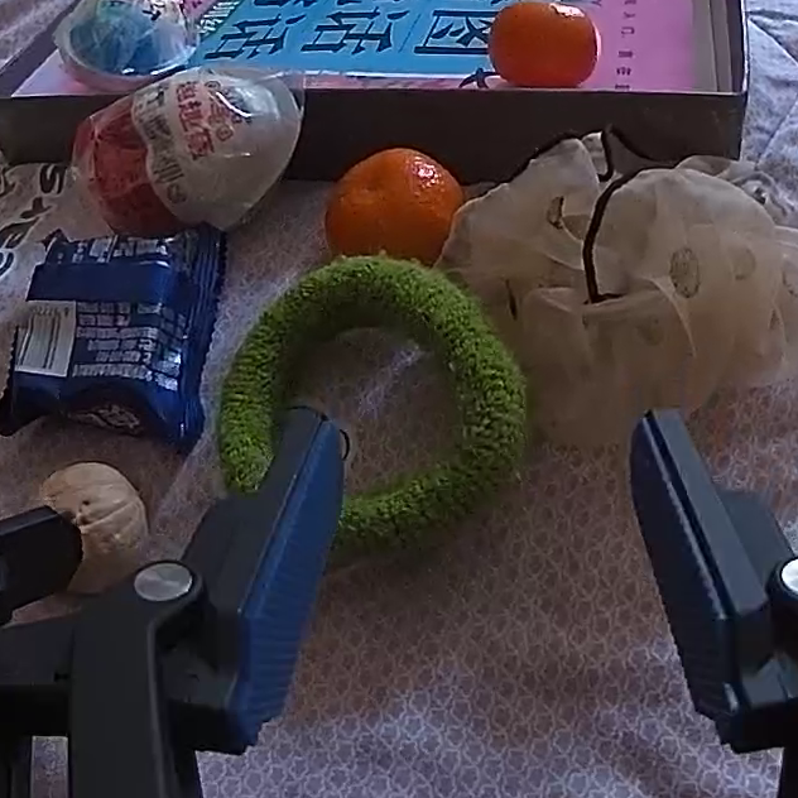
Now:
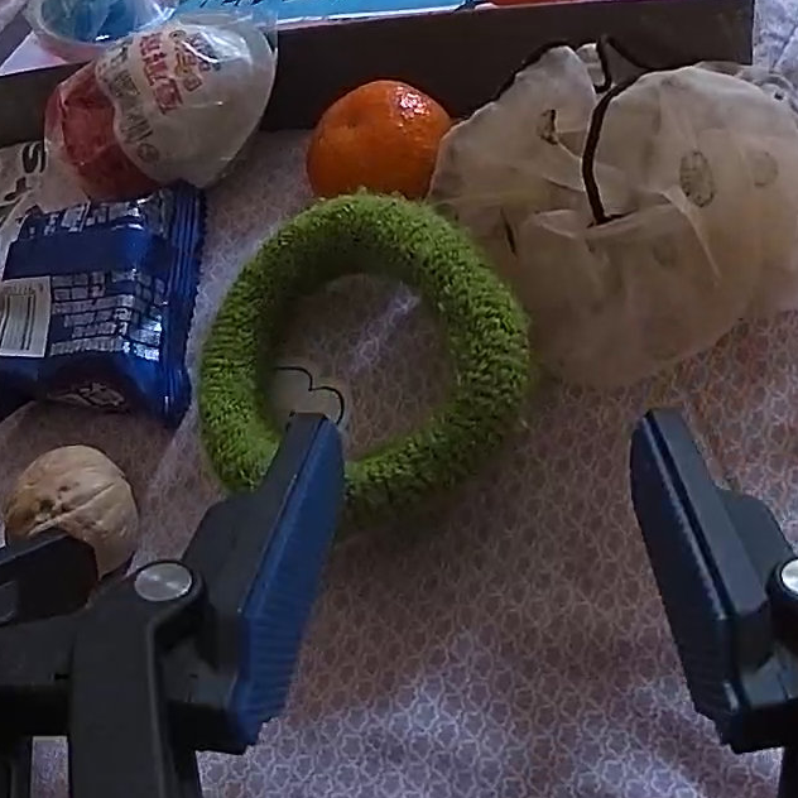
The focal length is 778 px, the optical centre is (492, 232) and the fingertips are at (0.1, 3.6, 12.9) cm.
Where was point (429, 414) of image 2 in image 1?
[431, 460]
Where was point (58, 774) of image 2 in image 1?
[58, 769]
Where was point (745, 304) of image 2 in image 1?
[717, 381]
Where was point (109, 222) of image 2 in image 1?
[136, 257]
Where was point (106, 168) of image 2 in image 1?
[135, 203]
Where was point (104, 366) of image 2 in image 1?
[126, 392]
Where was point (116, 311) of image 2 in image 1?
[141, 341]
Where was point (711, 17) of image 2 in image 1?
[706, 113]
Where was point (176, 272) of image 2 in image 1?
[196, 308]
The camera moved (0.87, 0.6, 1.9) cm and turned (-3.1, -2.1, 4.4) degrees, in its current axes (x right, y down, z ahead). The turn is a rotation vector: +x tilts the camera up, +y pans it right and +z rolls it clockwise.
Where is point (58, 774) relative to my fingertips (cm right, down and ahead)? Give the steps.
In image 1: (58, 769)
Lens distortion: too large to triangulate
Estimated depth ≈ 11.6 cm
Right of the camera ≈ -9.3 cm
Down from the camera ≈ 11.6 cm
Offset = (right, down, depth) - fingertips = (-9.3, 11.6, 11.6) - (0.1, 3.6, 12.9) = (-9.4, 8.0, -1.3) cm
Between the fingers? no
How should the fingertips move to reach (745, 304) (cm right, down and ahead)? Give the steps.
In image 1: (717, 381)
Lens distortion: too large to triangulate
Estimated depth ≈ 13.9 cm
Right of the camera ≈ 4.7 cm
Down from the camera ≈ 1.3 cm
Offset = (right, down, depth) - fingertips = (4.7, 1.3, 13.9) - (0.1, 3.6, 12.9) = (4.6, -2.3, 1.0) cm
Between the fingers? no
